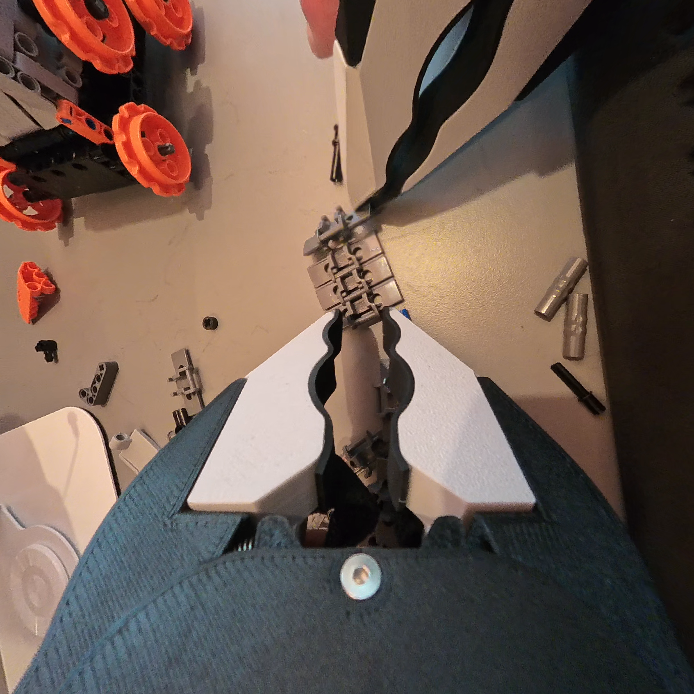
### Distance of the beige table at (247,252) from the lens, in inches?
Around 7 inches.

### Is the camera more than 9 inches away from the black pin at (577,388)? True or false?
false

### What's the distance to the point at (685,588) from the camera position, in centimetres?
Roughly 10 centimetres from the viewpoint.

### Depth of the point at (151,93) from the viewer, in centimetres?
Estimated at 20 centimetres.

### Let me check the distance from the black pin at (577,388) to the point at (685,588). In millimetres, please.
Somewhere around 69 millimetres.

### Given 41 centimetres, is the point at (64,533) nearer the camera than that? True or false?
true

